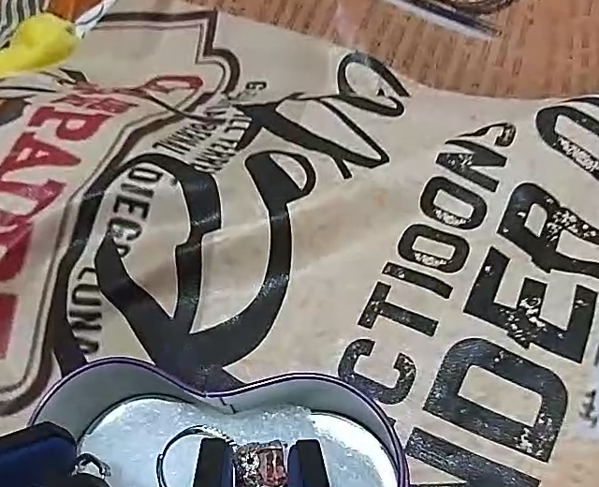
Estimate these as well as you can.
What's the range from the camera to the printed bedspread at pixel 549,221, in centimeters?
19
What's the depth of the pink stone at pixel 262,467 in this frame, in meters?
0.13
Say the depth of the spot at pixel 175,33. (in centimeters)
37
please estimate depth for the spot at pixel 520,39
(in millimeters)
356
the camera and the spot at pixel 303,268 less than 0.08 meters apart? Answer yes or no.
no
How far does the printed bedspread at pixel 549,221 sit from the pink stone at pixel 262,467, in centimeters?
13
